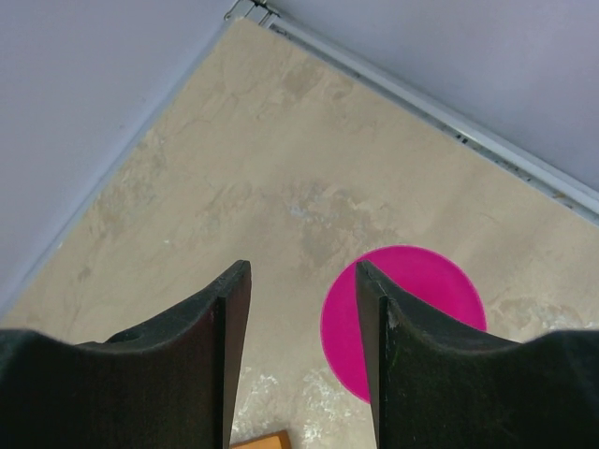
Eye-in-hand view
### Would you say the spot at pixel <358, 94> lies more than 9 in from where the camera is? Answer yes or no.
Yes.

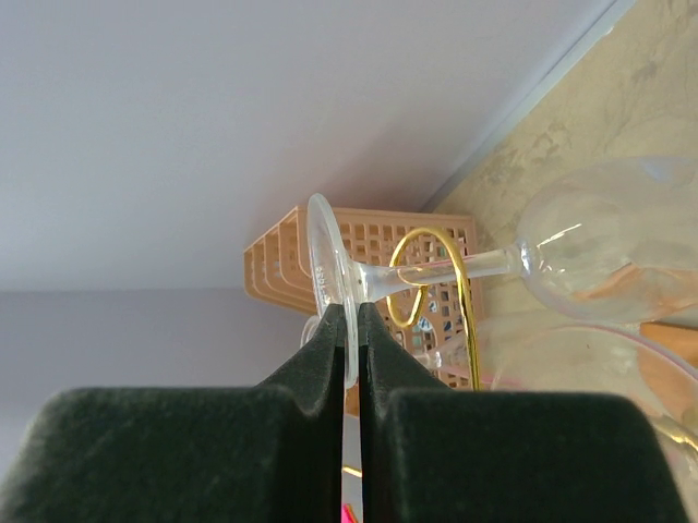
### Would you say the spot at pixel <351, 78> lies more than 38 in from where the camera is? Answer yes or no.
No.

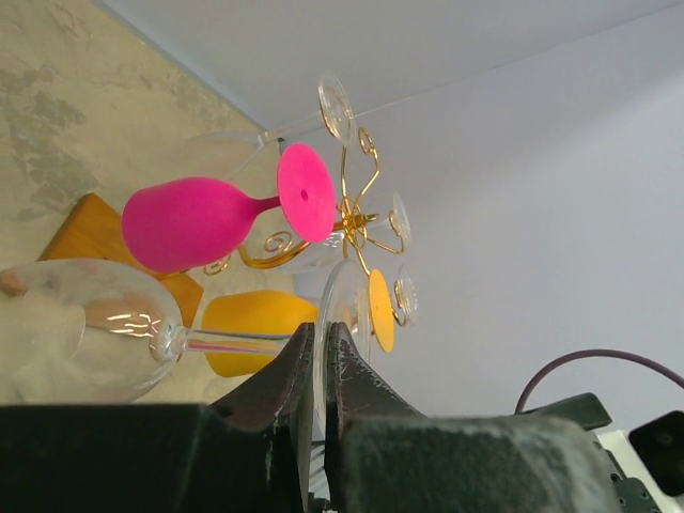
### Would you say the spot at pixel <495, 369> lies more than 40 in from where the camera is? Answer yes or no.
No.

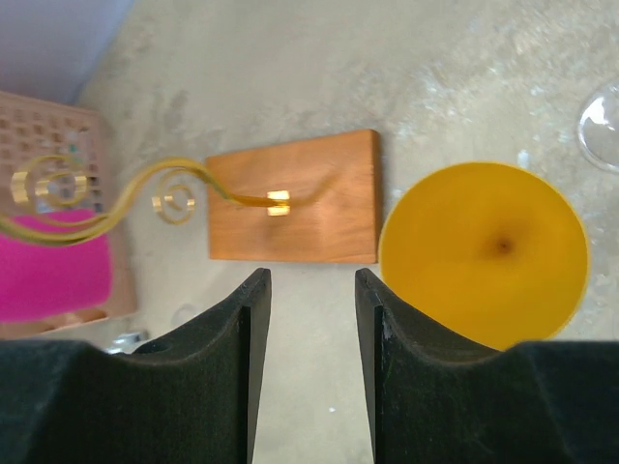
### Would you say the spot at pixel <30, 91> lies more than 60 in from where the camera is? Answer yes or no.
No.

